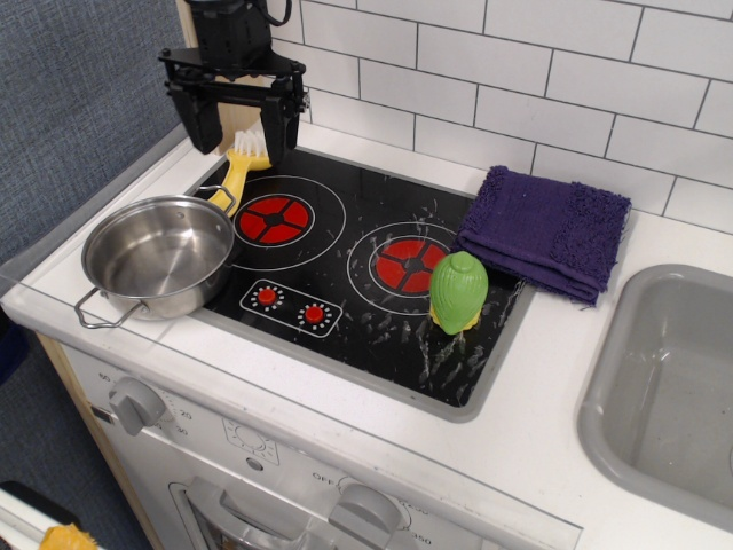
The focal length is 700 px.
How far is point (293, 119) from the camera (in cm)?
46.5
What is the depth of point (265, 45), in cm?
45.4
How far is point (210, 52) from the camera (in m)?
0.43
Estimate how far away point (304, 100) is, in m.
0.44
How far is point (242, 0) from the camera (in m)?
0.41
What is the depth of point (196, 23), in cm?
42.0
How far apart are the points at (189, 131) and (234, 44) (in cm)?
7.8
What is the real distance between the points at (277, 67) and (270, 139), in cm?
4.6
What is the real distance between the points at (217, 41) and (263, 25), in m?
0.04
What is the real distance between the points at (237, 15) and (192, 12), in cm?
2.7
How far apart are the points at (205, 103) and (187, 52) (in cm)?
3.5
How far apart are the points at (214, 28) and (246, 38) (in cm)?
2.1
